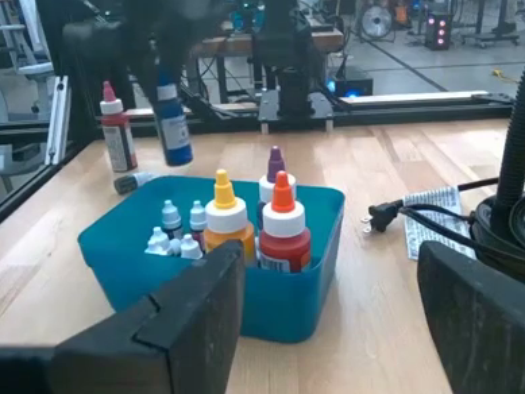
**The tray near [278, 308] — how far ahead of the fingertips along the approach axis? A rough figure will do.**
About 15 cm, forward only.

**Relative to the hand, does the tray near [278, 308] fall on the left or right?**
Left!

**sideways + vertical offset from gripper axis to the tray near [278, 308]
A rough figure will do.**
Move 2 cm left and 11 cm down.

